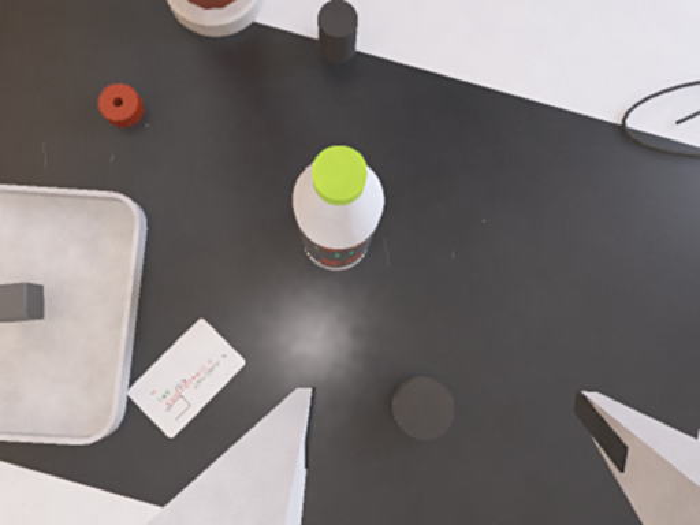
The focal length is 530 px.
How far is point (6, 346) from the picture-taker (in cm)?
43.7

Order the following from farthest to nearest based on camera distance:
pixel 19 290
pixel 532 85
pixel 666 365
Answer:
pixel 532 85 > pixel 666 365 > pixel 19 290

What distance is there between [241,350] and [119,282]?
11.8 cm

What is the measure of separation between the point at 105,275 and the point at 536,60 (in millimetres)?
434

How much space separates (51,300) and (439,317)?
32.9 centimetres

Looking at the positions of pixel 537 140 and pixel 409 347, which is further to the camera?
pixel 537 140

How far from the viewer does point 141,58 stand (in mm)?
481

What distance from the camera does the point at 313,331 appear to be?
451 millimetres

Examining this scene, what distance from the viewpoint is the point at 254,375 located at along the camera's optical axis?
0.44 meters

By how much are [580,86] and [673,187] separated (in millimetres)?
125

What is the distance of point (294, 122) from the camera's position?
1.566 feet

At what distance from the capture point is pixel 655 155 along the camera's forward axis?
485 millimetres

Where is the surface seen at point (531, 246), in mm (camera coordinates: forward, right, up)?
(468, 161, 14)

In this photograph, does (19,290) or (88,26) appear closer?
(19,290)

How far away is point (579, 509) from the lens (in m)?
0.44

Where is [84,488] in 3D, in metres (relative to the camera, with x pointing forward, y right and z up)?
(0.427, -0.215, -0.183)

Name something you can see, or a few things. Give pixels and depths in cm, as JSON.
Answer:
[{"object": "bottle", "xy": [337, 215], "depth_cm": 30.9}, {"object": "card", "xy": [186, 378], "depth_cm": 44.1}, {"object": "cap", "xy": [423, 408], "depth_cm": 42.6}, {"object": "gear", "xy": [120, 105], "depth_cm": 47.3}, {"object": "cube", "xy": [21, 302], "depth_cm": 41.4}, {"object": "cylinder", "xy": [337, 30], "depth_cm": 44.5}]

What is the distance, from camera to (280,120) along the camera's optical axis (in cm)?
47.7
